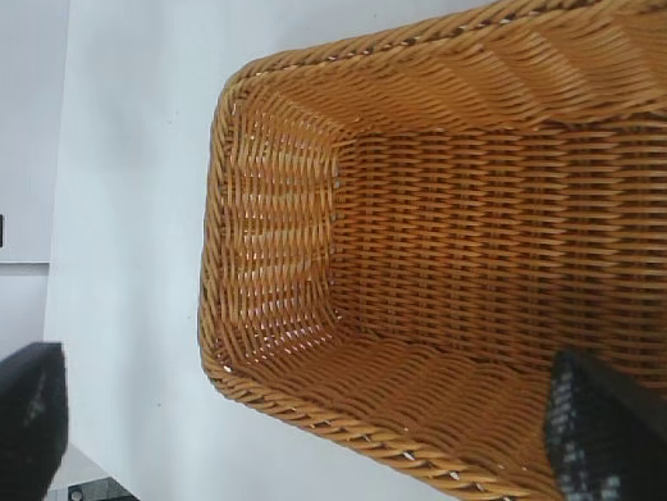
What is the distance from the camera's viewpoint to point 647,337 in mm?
282

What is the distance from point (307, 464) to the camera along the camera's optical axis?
43.7 cm

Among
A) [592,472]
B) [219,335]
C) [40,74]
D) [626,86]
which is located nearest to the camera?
[592,472]

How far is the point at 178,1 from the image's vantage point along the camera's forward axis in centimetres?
59.2

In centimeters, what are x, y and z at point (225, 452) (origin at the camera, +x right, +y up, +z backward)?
(-8.2, -15.3, -50.4)

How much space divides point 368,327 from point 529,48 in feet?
0.628

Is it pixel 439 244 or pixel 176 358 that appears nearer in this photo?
pixel 439 244

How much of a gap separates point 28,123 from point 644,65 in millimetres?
749

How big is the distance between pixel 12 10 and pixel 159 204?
0.383 meters

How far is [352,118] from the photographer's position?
1.261 feet

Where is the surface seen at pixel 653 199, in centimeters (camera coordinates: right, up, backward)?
(13.4, 2.2, -28.2)

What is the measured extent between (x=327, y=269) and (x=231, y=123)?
4.31 inches

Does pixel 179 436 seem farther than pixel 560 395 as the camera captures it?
Yes

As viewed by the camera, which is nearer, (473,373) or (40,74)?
(473,373)

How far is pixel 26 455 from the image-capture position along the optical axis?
4.13 inches

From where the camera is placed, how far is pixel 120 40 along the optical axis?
0.675 m

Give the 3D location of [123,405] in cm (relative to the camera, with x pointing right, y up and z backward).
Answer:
(-19.9, -14.7, -62.6)

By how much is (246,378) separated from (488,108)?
0.608 ft

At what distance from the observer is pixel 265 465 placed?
0.469 meters

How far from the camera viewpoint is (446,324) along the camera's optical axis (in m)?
0.353

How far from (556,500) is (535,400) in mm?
76

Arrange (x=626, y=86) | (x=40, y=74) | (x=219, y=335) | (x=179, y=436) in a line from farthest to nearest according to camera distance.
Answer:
(x=40, y=74), (x=179, y=436), (x=219, y=335), (x=626, y=86)

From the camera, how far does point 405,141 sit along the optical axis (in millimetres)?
377
